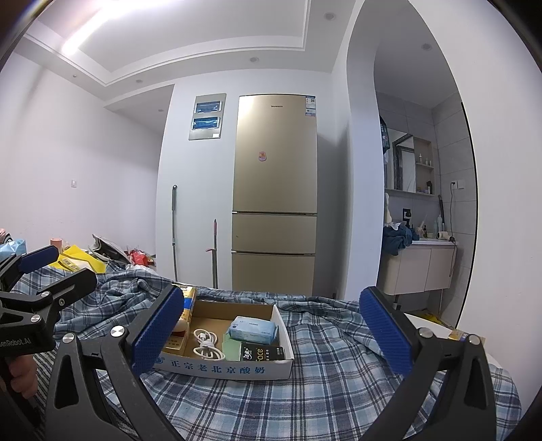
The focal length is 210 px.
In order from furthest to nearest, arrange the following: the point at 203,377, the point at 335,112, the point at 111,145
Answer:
the point at 111,145
the point at 335,112
the point at 203,377

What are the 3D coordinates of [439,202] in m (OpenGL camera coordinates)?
(1.775, 0.258, -1.646)

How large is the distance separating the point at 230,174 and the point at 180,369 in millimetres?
1734

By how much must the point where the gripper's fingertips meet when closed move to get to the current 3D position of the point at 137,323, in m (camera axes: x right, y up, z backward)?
(-0.060, -0.007, 0.058)

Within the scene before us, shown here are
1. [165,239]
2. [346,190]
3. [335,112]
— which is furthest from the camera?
[165,239]

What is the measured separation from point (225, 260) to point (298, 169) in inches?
41.05

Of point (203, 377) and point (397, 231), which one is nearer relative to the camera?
point (203, 377)

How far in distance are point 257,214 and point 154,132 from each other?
3.227 m

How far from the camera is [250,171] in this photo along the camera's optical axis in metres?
1.276

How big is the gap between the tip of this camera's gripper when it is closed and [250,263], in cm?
120.2

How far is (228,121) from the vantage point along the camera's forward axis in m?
1.774

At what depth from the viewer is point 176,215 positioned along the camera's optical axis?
1849mm

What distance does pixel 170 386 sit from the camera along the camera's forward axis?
18.8cm

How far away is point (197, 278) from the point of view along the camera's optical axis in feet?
6.094

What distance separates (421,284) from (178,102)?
2.884 meters

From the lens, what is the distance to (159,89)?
185.6cm

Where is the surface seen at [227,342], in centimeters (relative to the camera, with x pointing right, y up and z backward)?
(-7.3, -19.8, -31.2)

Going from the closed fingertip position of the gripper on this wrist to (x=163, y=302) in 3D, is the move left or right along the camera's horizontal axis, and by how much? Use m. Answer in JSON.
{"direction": "left", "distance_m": 0.053}

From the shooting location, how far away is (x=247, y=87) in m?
1.747

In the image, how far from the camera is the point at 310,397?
0.643ft

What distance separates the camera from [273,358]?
0.251 meters

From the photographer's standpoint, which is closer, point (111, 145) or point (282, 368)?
point (282, 368)

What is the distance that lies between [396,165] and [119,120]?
373.3 centimetres

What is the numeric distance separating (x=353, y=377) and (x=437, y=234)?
191.9 cm

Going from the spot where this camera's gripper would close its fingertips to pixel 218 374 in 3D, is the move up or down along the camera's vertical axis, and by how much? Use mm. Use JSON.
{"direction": "down", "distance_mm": 160}

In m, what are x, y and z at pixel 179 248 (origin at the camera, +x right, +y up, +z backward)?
(-0.875, -0.210, -1.859)
